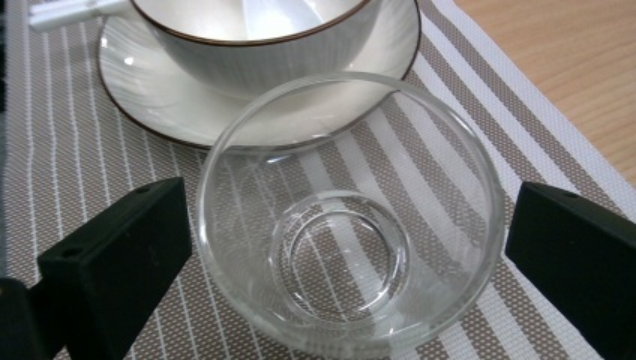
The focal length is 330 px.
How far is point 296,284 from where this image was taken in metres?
0.15

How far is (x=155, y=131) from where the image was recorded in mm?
151

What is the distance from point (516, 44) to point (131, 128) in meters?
0.25

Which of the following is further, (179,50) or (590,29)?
(590,29)

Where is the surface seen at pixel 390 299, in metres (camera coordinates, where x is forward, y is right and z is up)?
(0.147, 0.033, -0.054)

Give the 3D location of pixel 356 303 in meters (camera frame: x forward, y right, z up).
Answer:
(0.147, 0.017, -0.056)

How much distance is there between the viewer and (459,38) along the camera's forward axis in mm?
217

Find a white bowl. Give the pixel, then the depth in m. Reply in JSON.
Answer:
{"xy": [263, 45], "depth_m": 0.118}

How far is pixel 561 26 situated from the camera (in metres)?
0.22

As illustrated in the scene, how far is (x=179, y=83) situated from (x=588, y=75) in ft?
0.82

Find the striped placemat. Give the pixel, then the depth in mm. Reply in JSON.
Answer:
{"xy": [90, 158], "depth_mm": 186}

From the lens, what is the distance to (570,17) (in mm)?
223

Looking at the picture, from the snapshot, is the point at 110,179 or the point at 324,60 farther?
the point at 110,179

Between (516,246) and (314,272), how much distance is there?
9.0 centimetres

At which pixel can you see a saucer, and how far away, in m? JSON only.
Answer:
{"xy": [150, 90], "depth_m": 0.188}

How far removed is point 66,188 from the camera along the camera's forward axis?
17.8 centimetres

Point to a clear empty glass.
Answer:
(345, 225)

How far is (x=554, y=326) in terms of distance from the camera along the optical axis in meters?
0.14

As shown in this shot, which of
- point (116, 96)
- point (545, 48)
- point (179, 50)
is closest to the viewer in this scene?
point (179, 50)

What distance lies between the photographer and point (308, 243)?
160mm

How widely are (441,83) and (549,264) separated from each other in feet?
0.49
